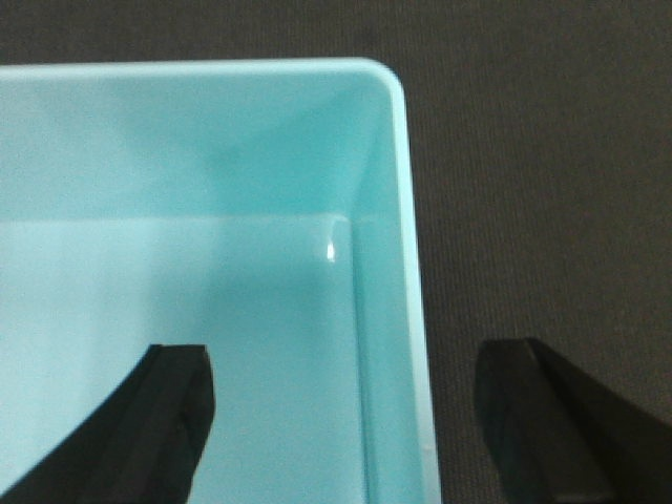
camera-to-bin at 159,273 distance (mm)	242
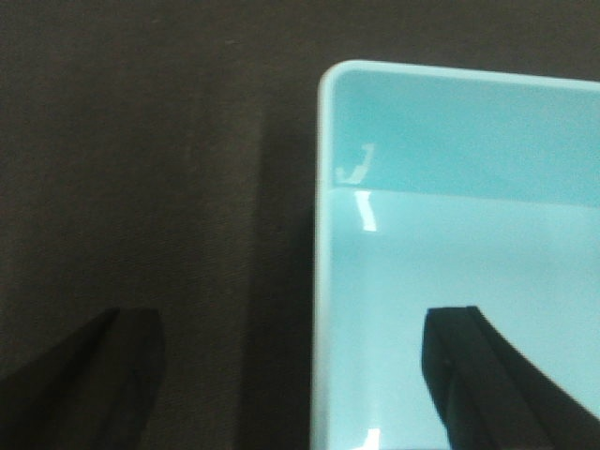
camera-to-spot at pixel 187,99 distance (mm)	277
